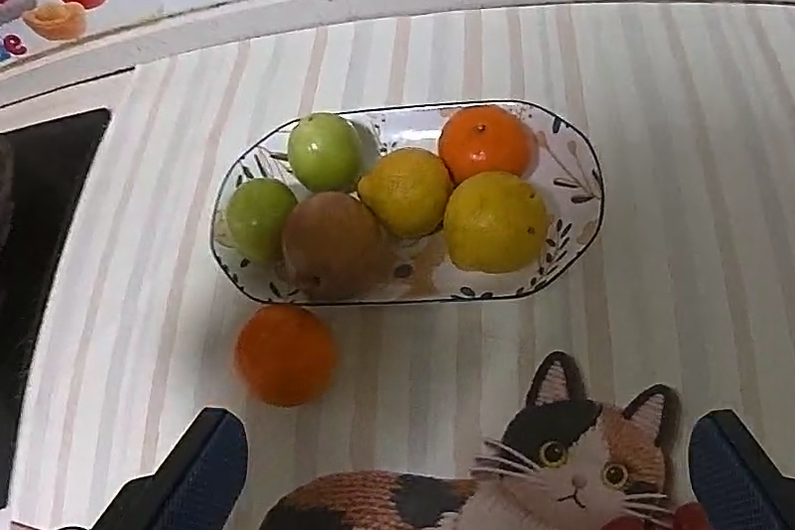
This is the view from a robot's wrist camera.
The real-world width of the loose orange seen at (284, 355) is close to 6.3 cm.
Between the oval patterned plate seen at (584, 211) and the cat-shaped mat seen at (469, 518), the one more in the foreground is the cat-shaped mat.
The camera sees the loose orange seen at (284, 355) at a depth of 34.7 cm.
